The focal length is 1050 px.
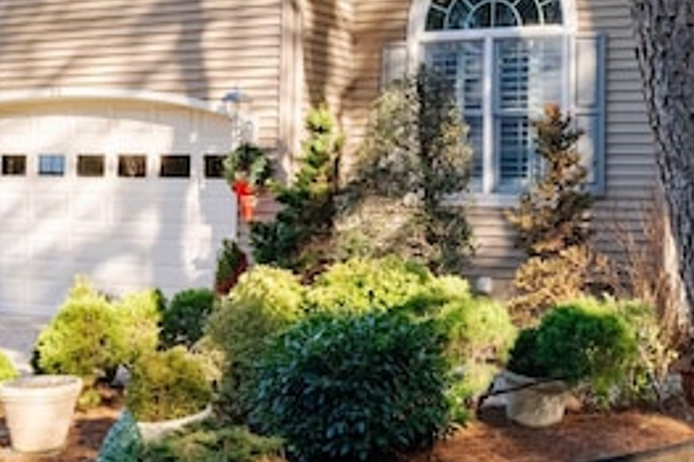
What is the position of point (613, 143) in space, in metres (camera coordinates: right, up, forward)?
(2.77, 0.90, 10.65)

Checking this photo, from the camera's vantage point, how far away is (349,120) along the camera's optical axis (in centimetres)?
1228

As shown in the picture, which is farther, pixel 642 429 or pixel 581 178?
pixel 581 178

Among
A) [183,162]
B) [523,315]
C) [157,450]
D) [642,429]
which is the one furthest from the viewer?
[183,162]

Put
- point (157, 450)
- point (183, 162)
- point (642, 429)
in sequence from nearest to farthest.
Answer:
point (157, 450) < point (642, 429) < point (183, 162)

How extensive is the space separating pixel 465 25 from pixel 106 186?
15.3ft

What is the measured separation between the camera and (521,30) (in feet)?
36.7

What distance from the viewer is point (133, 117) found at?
42.0 feet

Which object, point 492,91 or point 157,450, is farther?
point 492,91

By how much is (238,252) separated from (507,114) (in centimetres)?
324

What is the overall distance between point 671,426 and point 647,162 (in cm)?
389

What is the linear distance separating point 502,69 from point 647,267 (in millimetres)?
2854

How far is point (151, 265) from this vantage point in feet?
41.2

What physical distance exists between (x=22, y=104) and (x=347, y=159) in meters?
4.33

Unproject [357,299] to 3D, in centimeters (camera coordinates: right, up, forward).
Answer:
(9, -48, 762)

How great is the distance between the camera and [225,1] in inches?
468

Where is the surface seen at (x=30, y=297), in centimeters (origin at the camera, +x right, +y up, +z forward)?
(-374, -75, 1350)

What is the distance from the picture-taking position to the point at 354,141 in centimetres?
1210

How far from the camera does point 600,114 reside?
10691 mm

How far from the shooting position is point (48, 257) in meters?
13.3

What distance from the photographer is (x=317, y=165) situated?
37.2 feet

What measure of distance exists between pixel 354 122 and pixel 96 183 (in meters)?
3.20

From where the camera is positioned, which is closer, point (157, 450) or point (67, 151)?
point (157, 450)
